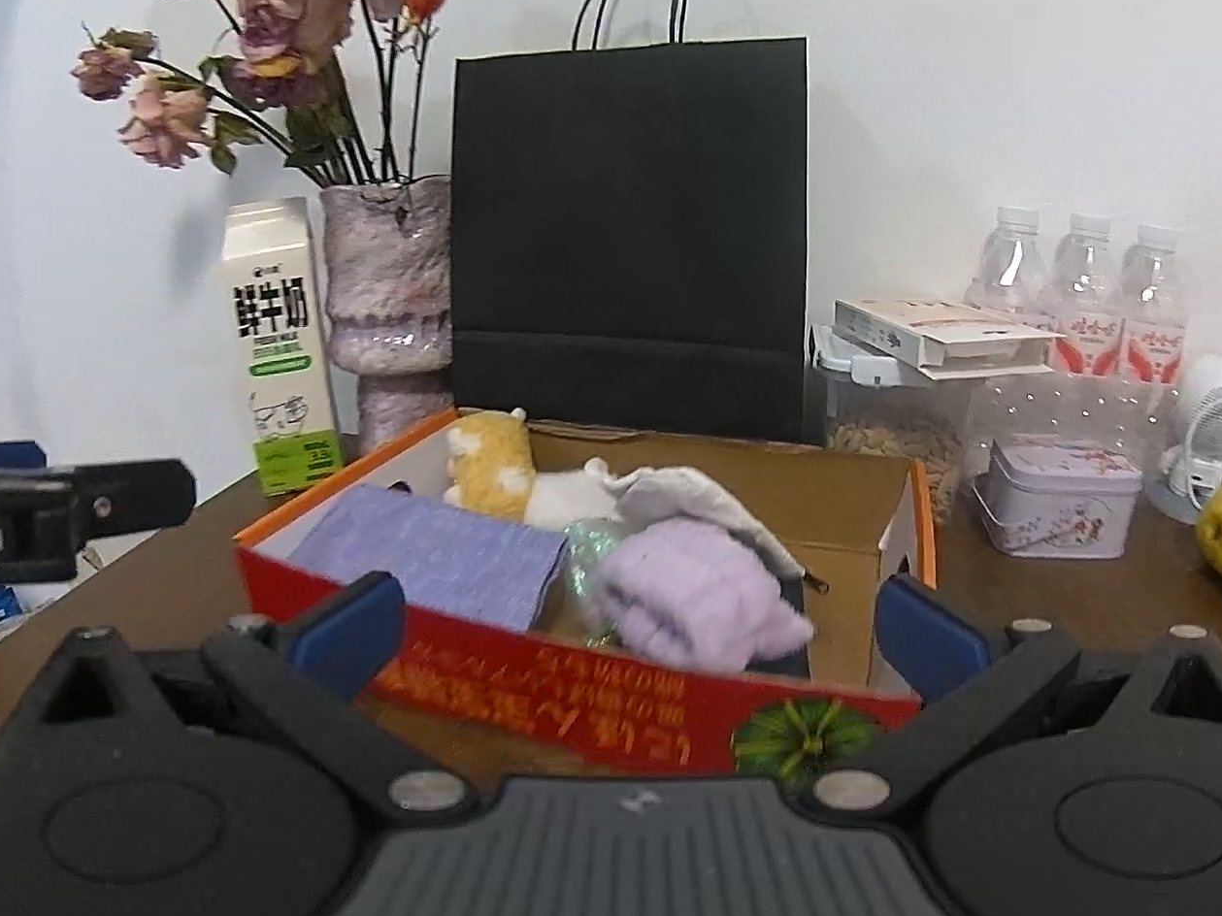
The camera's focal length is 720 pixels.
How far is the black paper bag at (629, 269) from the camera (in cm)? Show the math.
Physical span ≈ 25.3 cm
Opposite edges: (629, 49), (629, 426)
Span in the image = 426 − 49 = 377 px
Distance from the camera = focal length × physical span ÷ span in the image = 720 × 25.3 ÷ 377 = 48.3 cm
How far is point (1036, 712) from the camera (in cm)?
7.0
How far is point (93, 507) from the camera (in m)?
0.134
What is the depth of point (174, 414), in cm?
76.6
